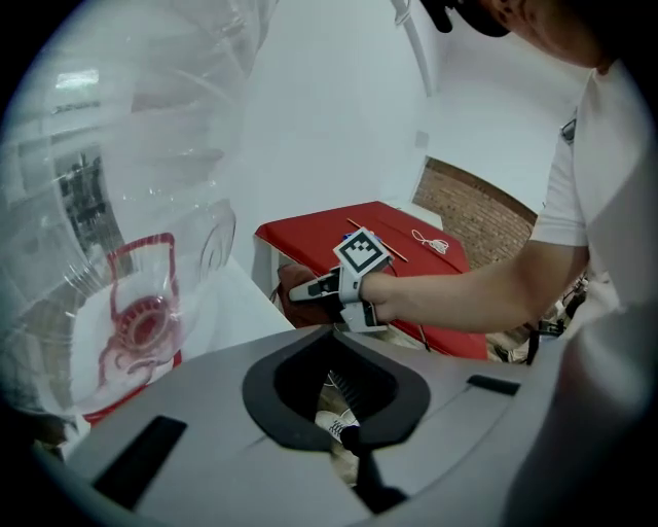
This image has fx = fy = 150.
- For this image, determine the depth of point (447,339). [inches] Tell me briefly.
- Depth: 11.7 in.
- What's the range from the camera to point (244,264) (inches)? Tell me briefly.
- It's roughly 21.5 in from the lens.
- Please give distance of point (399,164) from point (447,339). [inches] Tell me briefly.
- Around 56.8 in, point to point.
